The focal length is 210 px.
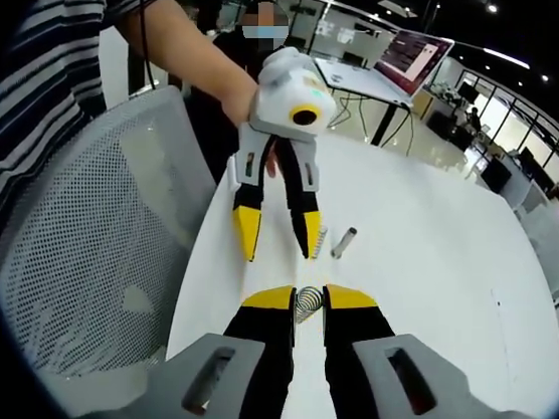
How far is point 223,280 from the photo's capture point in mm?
233

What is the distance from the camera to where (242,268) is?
0.25 meters

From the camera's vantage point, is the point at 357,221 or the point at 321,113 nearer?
the point at 321,113

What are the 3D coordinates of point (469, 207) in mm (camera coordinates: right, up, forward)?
(573, -6, 460)

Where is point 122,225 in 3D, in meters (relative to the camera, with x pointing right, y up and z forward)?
(-0.160, -0.019, 0.173)

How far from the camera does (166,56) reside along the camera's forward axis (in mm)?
189

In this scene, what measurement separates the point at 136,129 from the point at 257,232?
0.17 metres

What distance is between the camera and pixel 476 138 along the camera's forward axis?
306.4cm

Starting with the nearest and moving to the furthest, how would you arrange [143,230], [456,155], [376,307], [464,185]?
[376,307] < [143,230] < [464,185] < [456,155]

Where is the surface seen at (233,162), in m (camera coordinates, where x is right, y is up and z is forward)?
(-0.043, 0.043, 0.192)

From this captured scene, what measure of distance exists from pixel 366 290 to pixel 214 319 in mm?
192

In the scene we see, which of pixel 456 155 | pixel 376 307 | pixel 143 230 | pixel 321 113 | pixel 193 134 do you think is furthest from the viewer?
pixel 456 155

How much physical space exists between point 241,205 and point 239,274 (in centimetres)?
10.0

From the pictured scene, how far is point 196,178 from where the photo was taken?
29.1 cm

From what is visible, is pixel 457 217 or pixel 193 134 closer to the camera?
pixel 193 134

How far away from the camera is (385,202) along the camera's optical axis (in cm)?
38.6

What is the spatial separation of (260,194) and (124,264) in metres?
0.16

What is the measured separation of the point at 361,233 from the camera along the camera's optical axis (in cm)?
32.1

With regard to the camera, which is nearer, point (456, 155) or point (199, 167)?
point (199, 167)

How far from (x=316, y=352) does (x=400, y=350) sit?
0.602ft

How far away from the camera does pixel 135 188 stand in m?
0.19

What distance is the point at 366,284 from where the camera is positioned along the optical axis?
26.0 cm

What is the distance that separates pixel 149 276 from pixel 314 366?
0.669ft
